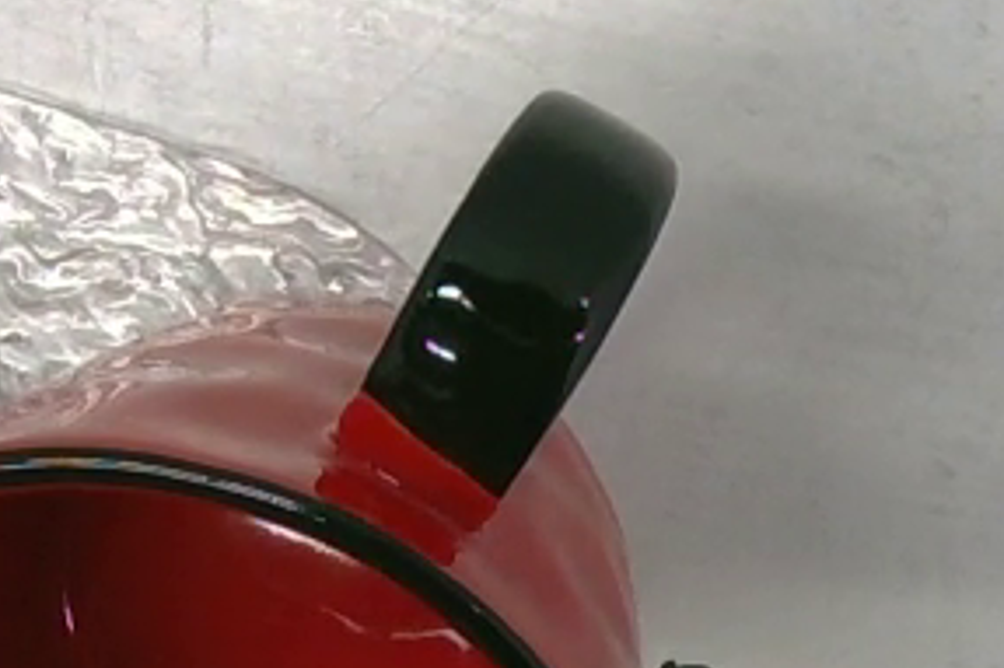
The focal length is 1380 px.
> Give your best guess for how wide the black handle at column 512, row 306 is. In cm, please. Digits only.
1.4
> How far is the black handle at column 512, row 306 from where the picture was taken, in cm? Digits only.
10.7
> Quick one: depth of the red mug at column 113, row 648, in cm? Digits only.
18.6
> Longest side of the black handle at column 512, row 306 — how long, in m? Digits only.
0.030
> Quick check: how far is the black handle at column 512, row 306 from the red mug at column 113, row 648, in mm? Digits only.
106
